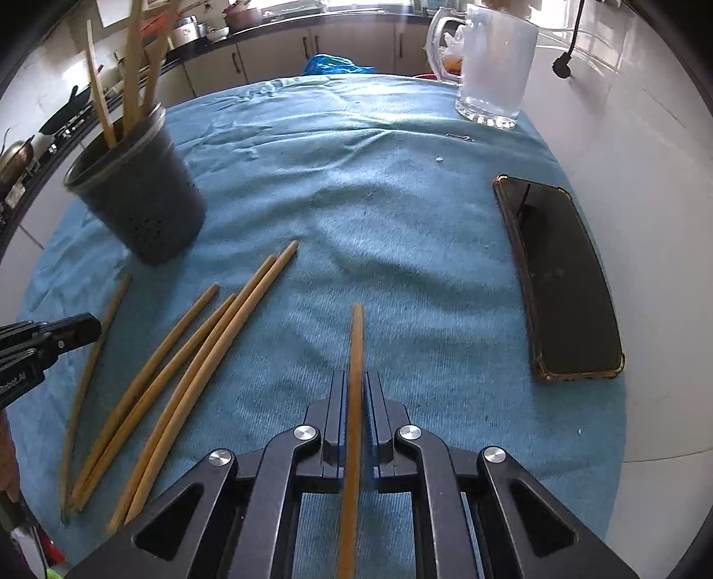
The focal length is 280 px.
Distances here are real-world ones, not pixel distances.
The vector from point (463, 224) to point (136, 198) has a length of 212 millimetres.
Point (463, 224) sits 168 millimetres from the camera.
The image puts point (120, 375) at a depth of 134 millimetres.
Of the two, point (416, 232) and point (274, 349), the one nearest the camera is point (274, 349).
Point (500, 108) lies at roughly 213 millimetres from the camera.
